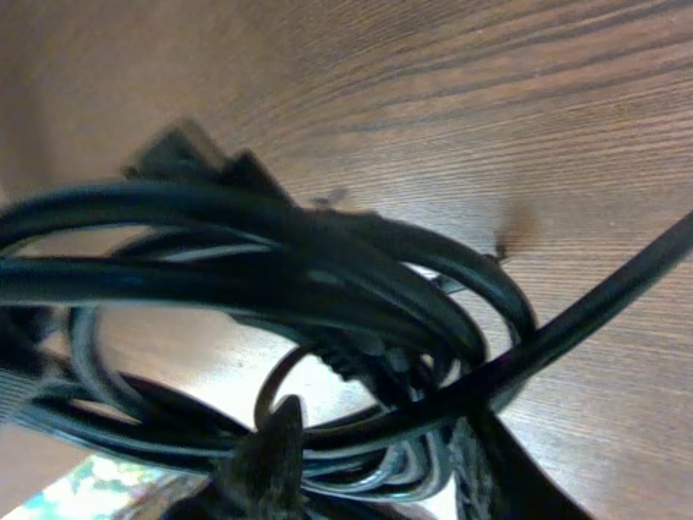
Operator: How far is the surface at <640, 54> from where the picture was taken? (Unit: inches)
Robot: 6.0 inches.
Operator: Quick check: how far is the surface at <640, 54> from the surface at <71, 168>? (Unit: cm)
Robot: 57.0 centimeters.
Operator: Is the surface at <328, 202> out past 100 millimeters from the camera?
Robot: Yes.
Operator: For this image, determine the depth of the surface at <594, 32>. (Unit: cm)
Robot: 15.8 centimeters.
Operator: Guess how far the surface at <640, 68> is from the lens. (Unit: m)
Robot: 0.153 meters.
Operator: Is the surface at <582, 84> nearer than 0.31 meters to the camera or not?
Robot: Yes.
